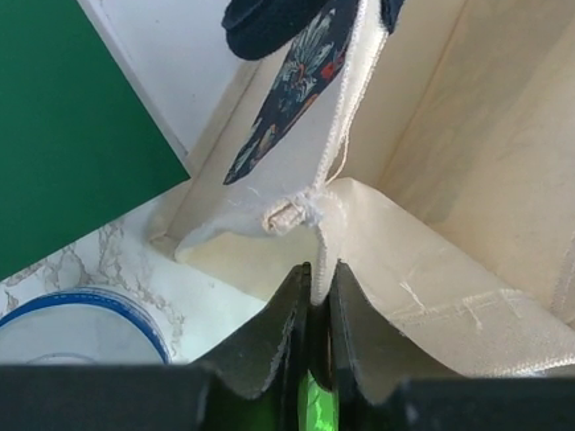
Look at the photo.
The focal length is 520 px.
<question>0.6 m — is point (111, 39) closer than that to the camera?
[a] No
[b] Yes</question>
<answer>[b] Yes</answer>
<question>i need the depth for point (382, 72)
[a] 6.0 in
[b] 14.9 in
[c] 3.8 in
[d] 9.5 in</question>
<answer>[b] 14.9 in</answer>
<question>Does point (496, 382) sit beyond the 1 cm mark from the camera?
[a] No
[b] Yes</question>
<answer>[b] Yes</answer>
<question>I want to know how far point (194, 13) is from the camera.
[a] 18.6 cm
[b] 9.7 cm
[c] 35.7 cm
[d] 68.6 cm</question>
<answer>[c] 35.7 cm</answer>
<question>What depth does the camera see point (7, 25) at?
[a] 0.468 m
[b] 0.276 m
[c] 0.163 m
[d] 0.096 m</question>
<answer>[b] 0.276 m</answer>
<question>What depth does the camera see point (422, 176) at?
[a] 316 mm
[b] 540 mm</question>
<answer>[a] 316 mm</answer>
